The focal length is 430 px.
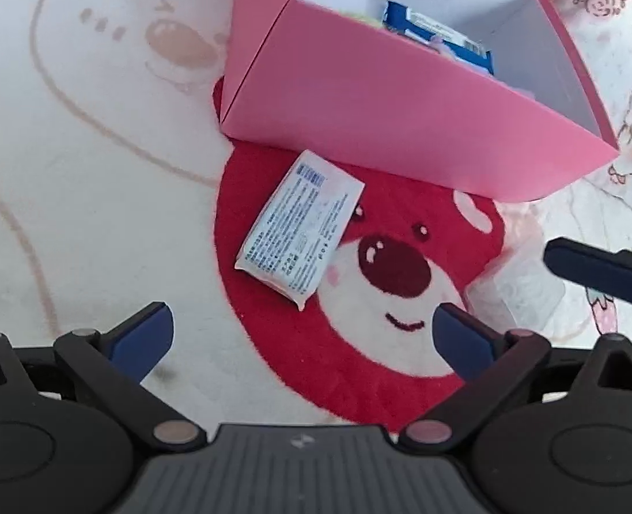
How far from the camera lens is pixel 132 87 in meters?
0.216

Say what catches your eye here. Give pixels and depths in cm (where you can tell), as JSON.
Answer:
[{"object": "open pink box", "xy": [411, 110], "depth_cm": 21.7}, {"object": "blue packet", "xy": [434, 30]}, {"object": "pale crinkled wrapper", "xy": [519, 284], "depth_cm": 27.7}, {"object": "white printed packet", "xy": [301, 226], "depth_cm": 21.5}]

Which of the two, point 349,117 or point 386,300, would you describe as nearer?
point 349,117

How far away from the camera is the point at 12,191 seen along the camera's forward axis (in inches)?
6.47

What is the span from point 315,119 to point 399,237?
0.304ft

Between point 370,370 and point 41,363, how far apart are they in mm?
174

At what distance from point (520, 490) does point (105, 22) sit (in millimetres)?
296

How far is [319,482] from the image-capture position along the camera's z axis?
5.3 cm

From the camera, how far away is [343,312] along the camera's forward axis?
23.1 centimetres

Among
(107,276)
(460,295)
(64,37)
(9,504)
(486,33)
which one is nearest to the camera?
(9,504)

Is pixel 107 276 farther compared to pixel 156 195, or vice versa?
pixel 156 195

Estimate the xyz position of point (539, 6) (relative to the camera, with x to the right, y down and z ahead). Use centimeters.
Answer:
(22.5, -23.8, 32.9)

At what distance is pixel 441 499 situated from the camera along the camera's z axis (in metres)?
0.050

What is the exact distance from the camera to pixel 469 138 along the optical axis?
24.5cm

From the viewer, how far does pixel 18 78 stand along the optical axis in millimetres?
180

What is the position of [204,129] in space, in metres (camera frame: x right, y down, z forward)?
(-0.063, -0.072, 0.230)

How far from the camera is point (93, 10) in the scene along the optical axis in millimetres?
216

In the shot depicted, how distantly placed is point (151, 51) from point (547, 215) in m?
0.362
